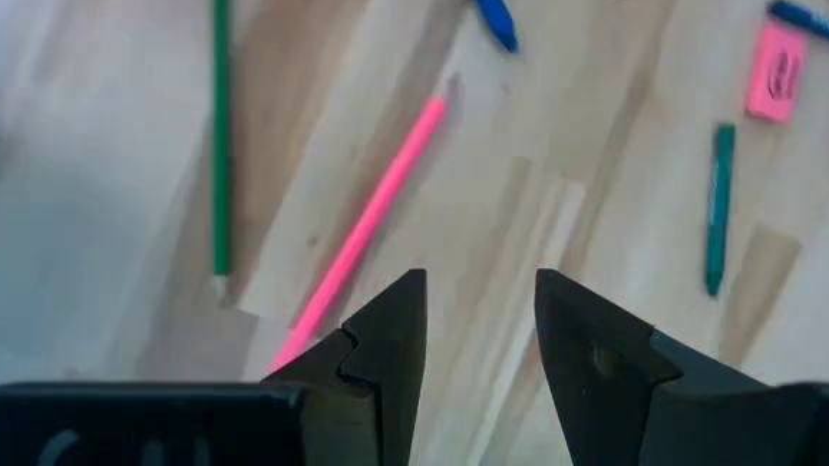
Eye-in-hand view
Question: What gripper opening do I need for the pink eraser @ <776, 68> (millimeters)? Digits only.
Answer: 27

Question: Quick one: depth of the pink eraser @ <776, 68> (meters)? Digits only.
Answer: 0.241

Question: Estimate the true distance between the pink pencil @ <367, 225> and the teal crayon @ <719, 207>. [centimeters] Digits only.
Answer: 17.9

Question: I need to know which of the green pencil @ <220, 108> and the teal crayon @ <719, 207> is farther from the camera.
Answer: teal crayon

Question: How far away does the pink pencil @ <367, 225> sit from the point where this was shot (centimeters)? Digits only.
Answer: 21.2

